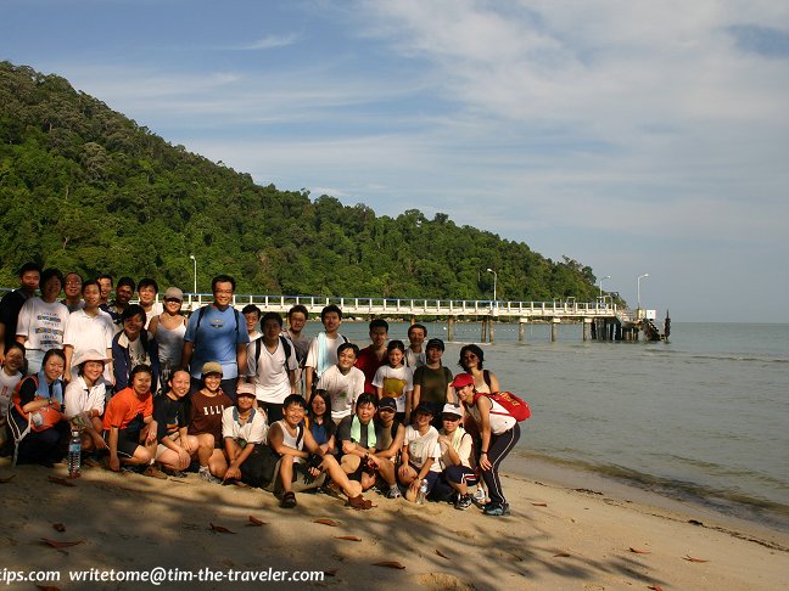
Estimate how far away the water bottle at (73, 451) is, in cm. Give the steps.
Endpoints: (75, 430), (73, 478)
Actual span ≈ 38.5 cm
Span in the image = √((75 − 73)² + (478 − 430)²) = 48 px
Focal length ≈ 740 px
Depth = focal length × actual span / span in the image = 740 × 38.5 / 48 = 593.5 cm
